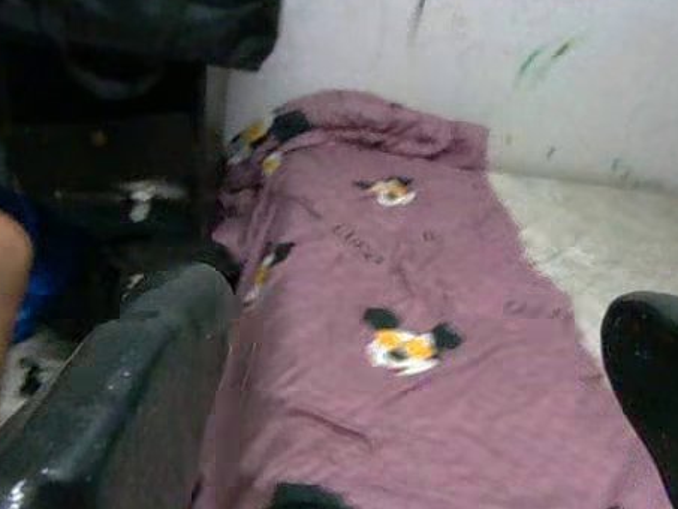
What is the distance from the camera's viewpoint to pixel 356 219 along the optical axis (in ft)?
3.441

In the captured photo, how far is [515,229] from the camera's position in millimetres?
1115

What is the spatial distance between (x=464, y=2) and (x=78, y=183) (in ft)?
2.852

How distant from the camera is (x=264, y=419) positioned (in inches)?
26.64

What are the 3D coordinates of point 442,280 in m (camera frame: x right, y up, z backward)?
(0.158, -0.040, -0.922)

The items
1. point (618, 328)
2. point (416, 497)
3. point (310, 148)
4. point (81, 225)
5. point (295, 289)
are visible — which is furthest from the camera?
point (310, 148)

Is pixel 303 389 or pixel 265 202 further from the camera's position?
pixel 265 202

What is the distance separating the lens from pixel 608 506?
22.27 inches

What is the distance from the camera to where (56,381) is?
0.068m

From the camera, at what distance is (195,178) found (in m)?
1.080

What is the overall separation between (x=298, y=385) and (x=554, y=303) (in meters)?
0.434

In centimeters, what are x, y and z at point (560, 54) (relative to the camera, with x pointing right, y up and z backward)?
(51.4, 46.5, -138.7)

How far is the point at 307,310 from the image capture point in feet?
2.712

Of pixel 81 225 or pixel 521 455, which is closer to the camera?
pixel 521 455

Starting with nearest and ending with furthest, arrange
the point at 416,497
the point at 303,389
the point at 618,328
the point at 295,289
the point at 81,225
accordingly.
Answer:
the point at 618,328 → the point at 416,497 → the point at 303,389 → the point at 295,289 → the point at 81,225

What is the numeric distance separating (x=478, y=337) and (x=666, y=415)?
748 mm

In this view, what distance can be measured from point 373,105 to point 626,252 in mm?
615

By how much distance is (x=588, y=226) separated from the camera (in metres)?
1.264

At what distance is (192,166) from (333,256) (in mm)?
308

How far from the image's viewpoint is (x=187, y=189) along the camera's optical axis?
1090 millimetres

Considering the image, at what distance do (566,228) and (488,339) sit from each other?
1.753 feet

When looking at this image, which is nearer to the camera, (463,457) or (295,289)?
(463,457)

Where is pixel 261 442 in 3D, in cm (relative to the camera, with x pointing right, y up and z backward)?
(-8.3, -20.0, -65.2)
